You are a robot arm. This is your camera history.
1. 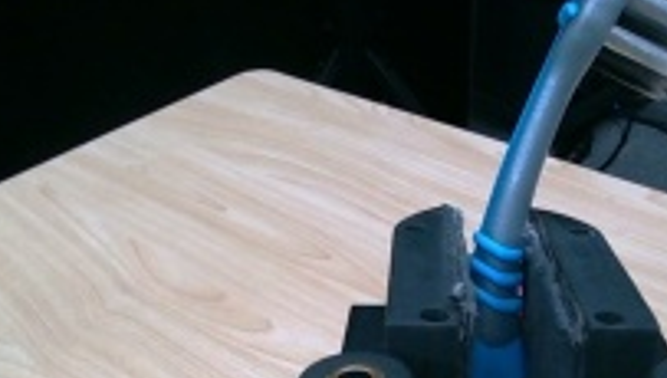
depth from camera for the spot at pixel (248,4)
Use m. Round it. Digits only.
1.36

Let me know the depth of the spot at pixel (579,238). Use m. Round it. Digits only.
0.10

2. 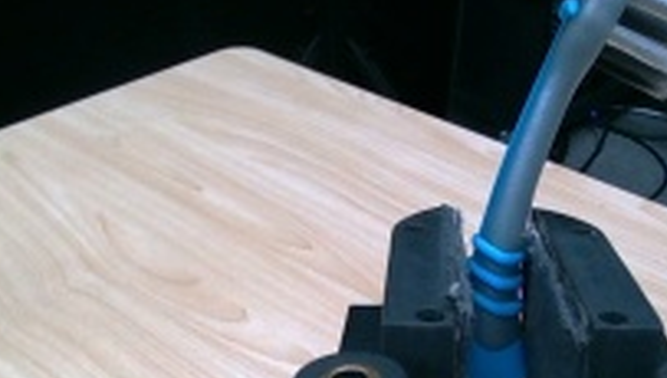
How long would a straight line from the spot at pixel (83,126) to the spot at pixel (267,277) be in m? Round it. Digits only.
0.24

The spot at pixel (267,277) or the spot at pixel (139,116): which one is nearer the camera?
spot at pixel (267,277)

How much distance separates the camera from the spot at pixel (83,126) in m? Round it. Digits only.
0.56

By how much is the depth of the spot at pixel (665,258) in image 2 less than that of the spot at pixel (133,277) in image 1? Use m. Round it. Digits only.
0.06

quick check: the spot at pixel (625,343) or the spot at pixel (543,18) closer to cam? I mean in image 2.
spot at pixel (625,343)

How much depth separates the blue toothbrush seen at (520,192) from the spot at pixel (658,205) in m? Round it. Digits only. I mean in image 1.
0.34

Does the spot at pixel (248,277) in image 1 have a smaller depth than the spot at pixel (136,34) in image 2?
Yes

